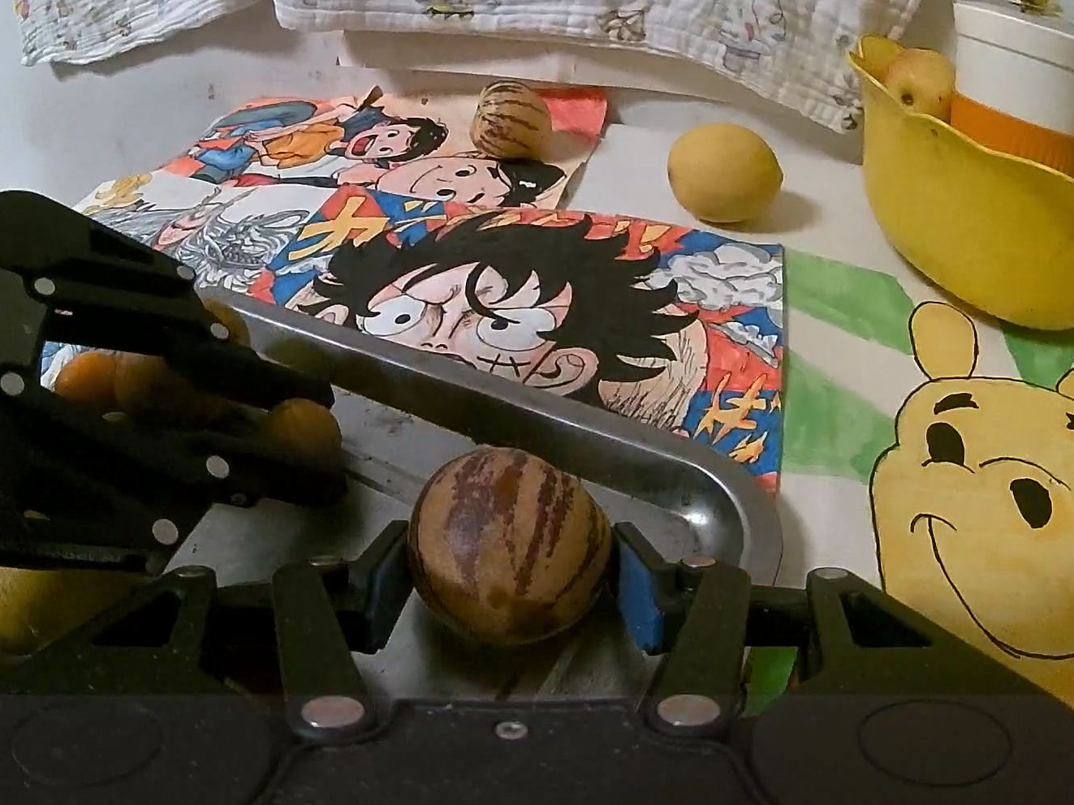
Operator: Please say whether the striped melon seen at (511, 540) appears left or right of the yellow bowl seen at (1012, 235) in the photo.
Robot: left
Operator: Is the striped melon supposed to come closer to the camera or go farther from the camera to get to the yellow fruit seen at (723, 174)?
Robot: farther
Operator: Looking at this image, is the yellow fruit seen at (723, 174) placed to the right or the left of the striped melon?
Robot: right
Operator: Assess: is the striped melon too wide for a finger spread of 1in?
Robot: yep
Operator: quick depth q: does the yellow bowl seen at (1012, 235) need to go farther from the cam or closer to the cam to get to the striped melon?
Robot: closer
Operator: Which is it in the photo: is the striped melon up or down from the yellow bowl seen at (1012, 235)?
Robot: down
